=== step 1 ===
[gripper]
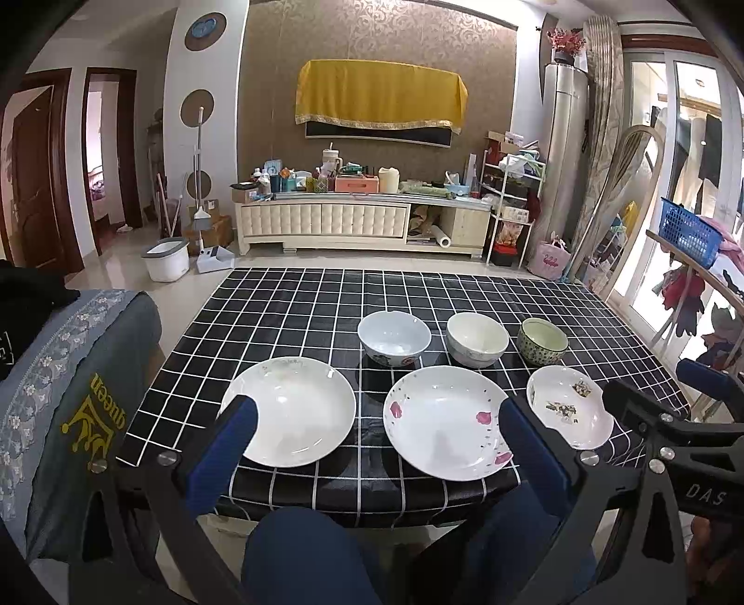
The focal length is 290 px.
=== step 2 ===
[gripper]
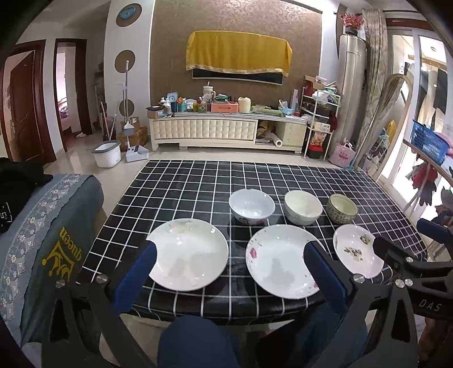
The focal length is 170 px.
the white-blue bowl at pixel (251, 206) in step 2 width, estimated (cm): 11
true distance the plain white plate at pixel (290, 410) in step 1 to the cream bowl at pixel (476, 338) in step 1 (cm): 34
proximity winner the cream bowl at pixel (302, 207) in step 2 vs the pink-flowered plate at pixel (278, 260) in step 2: pink-flowered plate
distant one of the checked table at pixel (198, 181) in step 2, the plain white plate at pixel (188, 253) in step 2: checked table
